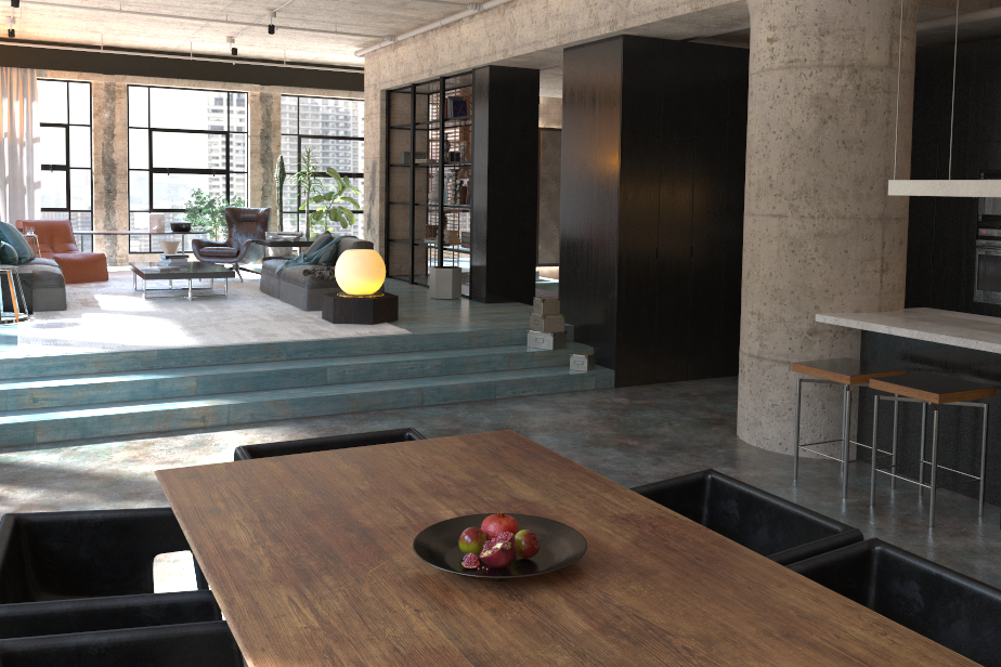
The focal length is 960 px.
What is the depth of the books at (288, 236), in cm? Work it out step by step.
Edges: (267, 234), (304, 236)
True span ≈ 44.6 cm
Apparent span = √((304 - 267)² + (236 - 234)²) = 37 px
Distance from the camera = focal length · true span / apparent span = 960 · 44.6 / 37 = 1157.2 cm
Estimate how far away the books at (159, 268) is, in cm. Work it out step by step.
Edges: (142, 269), (181, 268)
True span ≈ 42.2 cm
Apparent span = √((181 - 142)² + (269 - 268)²) = 39 px
Distance from the camera = focal length · true span / apparent span = 960 · 42.2 / 39 = 1038.8 cm
